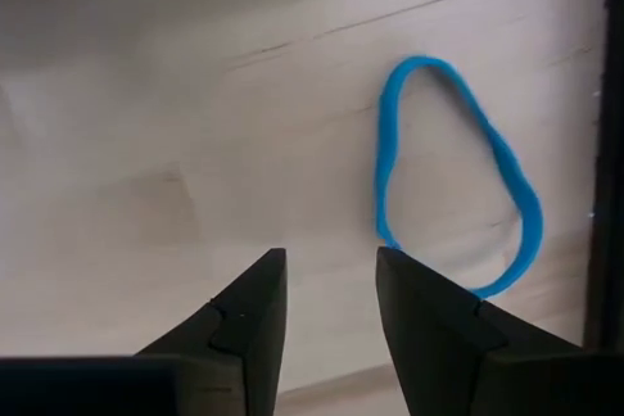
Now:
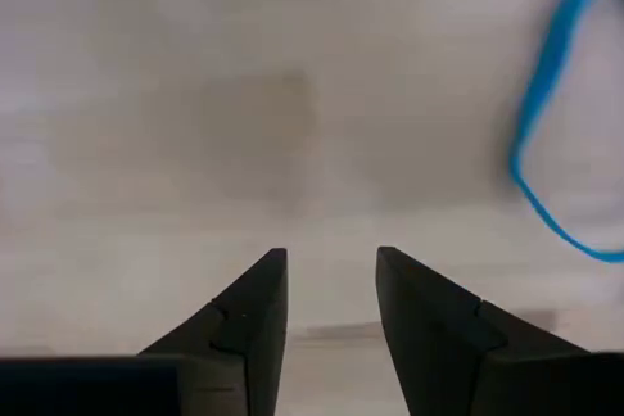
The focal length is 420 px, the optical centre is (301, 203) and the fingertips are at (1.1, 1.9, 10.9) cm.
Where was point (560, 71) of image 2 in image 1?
[396, 135]
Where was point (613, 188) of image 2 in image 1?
[468, 232]
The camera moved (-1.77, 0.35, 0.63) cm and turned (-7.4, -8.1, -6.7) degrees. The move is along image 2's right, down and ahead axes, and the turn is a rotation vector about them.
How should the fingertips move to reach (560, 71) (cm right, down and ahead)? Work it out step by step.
Same point in image 1: (396, 135)
Lens distortion: small
With the camera's turn undone = (396, 135) rotated by (7.4, 8.1, 6.7) degrees = (476, 90)
Shift in x = 476 - 560 = -84 px
Pixels from centre = 476 - 301 = 175 px
Depth = (focal length × move right - pixels from centre × move ahead) / shift = (420 × (-1.77) - 175 × 0.63) / (-84) = (-743.4 - 110.25) / (-84) = -853.65 / (-84) = 10.2 cm
Right of the camera = (x - centre x) × depth / focal length = (560 - 301) × 10.2 / 420 = 6.3 cm
Down from the camera = (y - centre y) × depth / focal length = (71 - 203) × 10.2 / 420 = -3.2 cm
Offset = (right, down, depth) - fingertips = (6.3, -3.2, 10.2) - (1.1, 1.9, 10.9) = (5.2, -5.1, -0.7) cm
If I closed now, would that point be between the fingertips? no
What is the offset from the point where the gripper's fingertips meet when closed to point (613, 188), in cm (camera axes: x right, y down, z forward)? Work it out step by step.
Same point in image 1: (468, 232)
Lens distortion: small
With the camera's turn undone = (468, 232) rotated by (7.4, 8.1, 6.7) degrees = (539, 202)
Shift in x = 539 - 613 = -74 px
Pixels from centre = 539 - 301 = 238 px
Depth = (focal length × move right - pixels from centre × move ahead) / shift = (420 × (-1.77) - 238 × 0.63) / (-74) = (-743.4 - 149.94) / (-74) = -893.34 / (-74) = 12.1 cm
Right of the camera = (x - centre x) × depth / focal length = (613 - 301) × 12.1 / 420 = 9.0 cm
Down from the camera = (y - centre y) × depth / focal length = (188 - 203) × 12.1 / 420 = -0.4 cm
Offset = (right, down, depth) - fingertips = (9.0, -0.4, 12.1) - (1.1, 1.9, 10.9) = (7.9, -2.3, 1.2) cm
If I closed now, would that point be between the fingertips? no
